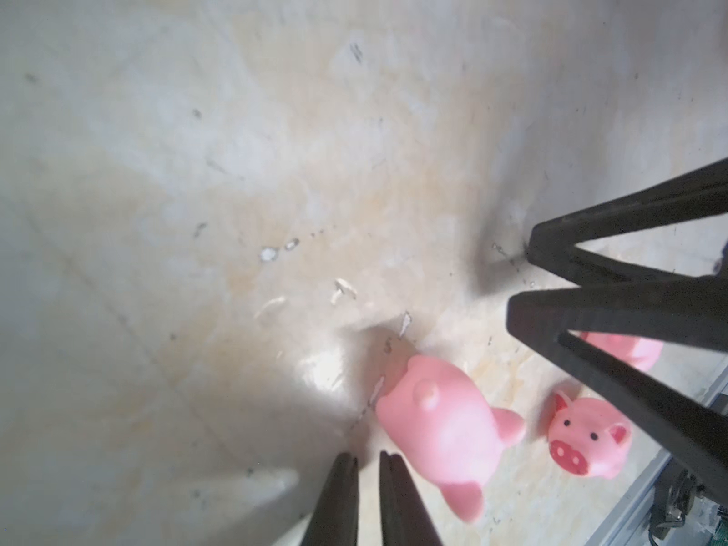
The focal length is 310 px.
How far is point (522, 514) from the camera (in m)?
0.161
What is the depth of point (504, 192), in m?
0.111
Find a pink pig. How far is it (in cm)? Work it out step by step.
Pixel: (438, 419)
Edges: (418, 472), (480, 392)
Apparent size = √((480 - 418)² + (472 - 392)²) = 101 px
Actual size ≈ 2.6 cm
Depth = focal length × actual size / apparent size = 310 × 2.6 / 101 = 8.0 cm
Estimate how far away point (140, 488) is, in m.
0.066
